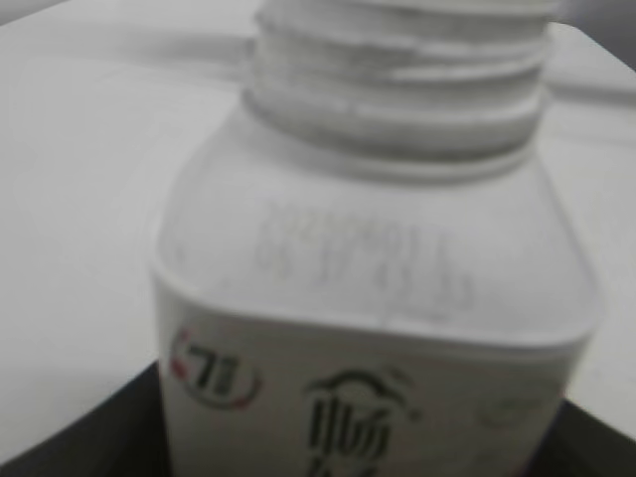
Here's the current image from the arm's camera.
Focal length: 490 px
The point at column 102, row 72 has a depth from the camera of 36 centimeters.
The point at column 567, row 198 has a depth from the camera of 26 centimeters.
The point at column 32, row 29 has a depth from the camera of 44 centimeters.
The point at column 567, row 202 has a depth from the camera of 25 centimeters.
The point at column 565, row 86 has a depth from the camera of 40 centimeters.
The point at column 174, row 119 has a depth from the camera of 30 centimeters.
